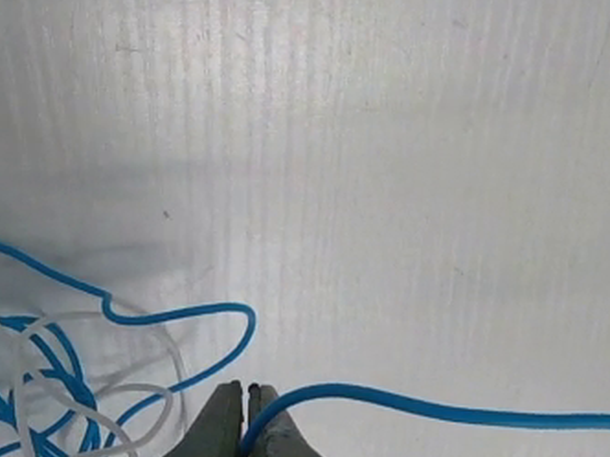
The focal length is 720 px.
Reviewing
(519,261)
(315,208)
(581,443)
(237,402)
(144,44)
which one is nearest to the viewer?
(237,402)

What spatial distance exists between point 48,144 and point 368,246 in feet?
0.278

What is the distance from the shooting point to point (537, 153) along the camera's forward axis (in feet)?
0.670

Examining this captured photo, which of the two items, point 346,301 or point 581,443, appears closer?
point 346,301

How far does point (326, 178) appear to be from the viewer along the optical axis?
184mm

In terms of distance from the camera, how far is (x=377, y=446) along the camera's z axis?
21.8 cm

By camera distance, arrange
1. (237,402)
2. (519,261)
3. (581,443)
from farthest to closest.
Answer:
(581,443), (519,261), (237,402)

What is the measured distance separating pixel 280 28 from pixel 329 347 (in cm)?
8.5

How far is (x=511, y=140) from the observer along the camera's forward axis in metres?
0.200

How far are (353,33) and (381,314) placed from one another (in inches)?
2.95

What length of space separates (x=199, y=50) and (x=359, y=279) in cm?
7.3

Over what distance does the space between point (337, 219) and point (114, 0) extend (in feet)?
0.243

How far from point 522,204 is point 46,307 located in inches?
5.16

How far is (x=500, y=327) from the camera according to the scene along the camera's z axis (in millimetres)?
219

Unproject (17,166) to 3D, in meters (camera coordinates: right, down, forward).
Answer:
(-0.063, -0.014, 0.156)

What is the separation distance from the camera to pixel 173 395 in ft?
0.613

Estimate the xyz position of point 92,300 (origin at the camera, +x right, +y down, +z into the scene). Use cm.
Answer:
(-5.1, 1.7, 17.1)

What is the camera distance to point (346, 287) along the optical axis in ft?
0.641

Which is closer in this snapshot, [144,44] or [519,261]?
[144,44]

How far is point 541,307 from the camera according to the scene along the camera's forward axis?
0.223m

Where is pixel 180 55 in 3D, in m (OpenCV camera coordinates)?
(-0.027, -0.037, 0.162)

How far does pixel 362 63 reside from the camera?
0.584 feet
